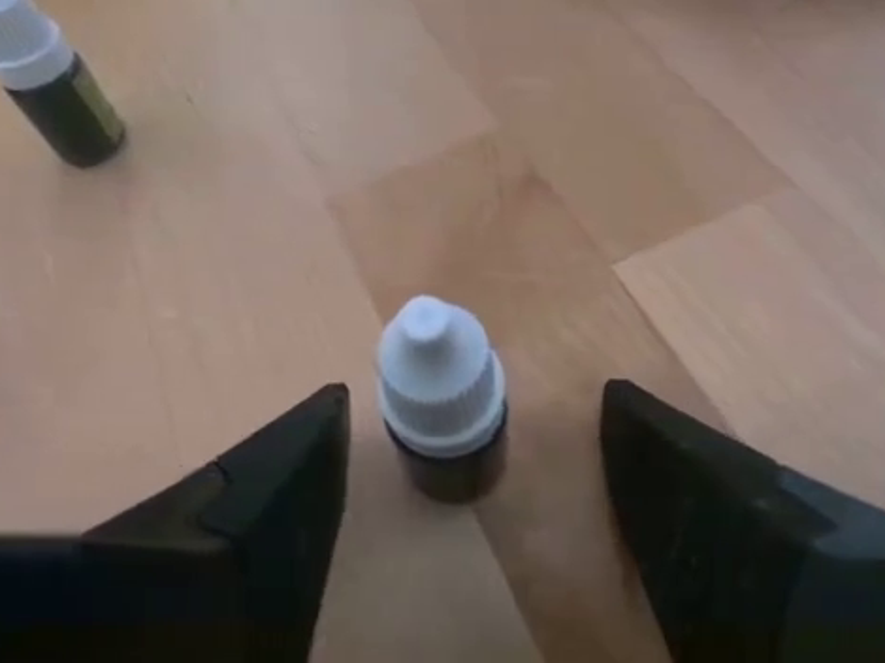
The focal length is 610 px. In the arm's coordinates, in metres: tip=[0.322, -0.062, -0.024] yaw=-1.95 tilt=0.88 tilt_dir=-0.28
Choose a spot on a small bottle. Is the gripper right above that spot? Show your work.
Small bottle: at (439, 400)
Going straight down, the gripper lands at: (480, 424)
Offset right in the picture: about -0.005 m
Offset up in the picture: about -0.007 m, after correcting for the viewing angle (in raw pixels, the point is above the landing spot)
Picture right, in the arm's axes = (cos(yaw), sin(yaw)) = (cos(-1.95), sin(-1.95)) = (-0.370, -0.929)
Picture up, in the arm's axes = (-sin(yaw), cos(yaw)) = (0.929, -0.370)
Move = offset right * picture right + offset up * picture up = -0.005 * (-0.370, -0.929) + (-0.007) * (0.929, -0.370) = (-0.005, 0.007) m
New position = tip + move = (0.322, -0.062) + (-0.005, 0.007) = (0.317, -0.055) m
Distance to move = sqrt((-0.005)^2 + 0.007^2) = 0.009 m
Lined up (within 0.02 m)? 0.009 < 0.02, so yes
